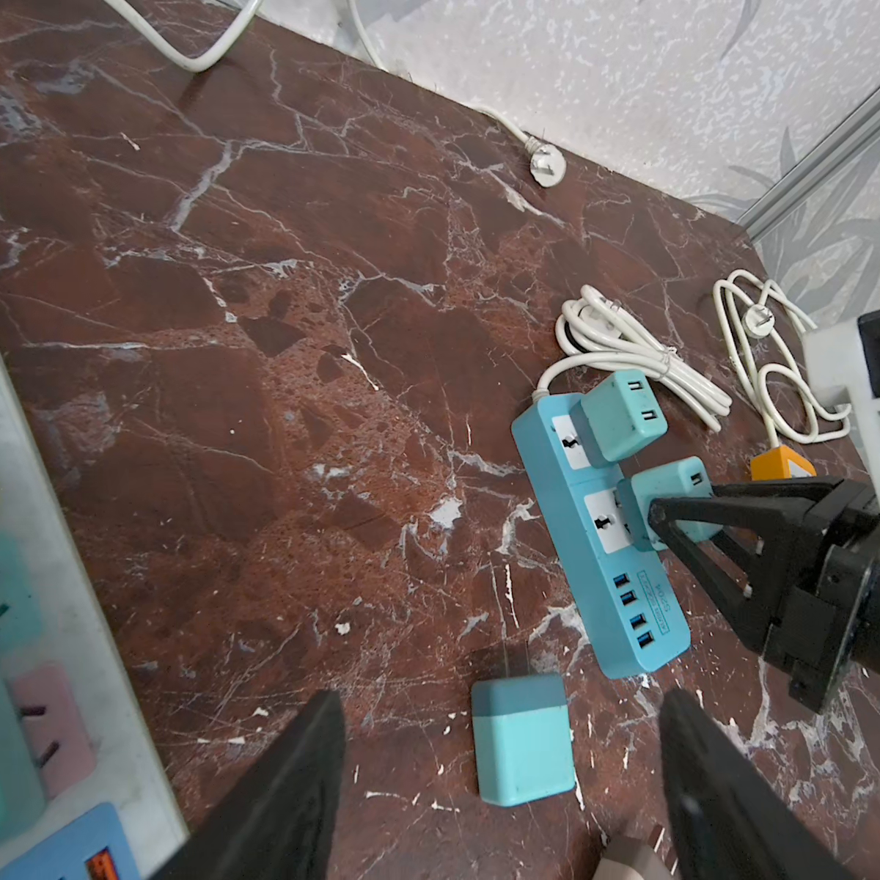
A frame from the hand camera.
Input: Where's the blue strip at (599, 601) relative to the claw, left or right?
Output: right
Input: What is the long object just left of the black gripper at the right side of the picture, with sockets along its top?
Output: A power strip
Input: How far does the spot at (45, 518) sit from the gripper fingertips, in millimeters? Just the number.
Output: 168
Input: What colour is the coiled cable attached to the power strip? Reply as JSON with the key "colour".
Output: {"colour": "white"}
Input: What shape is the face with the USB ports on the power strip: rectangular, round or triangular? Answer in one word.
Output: Rectangular
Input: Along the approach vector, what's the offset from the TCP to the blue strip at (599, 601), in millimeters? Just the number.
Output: 149
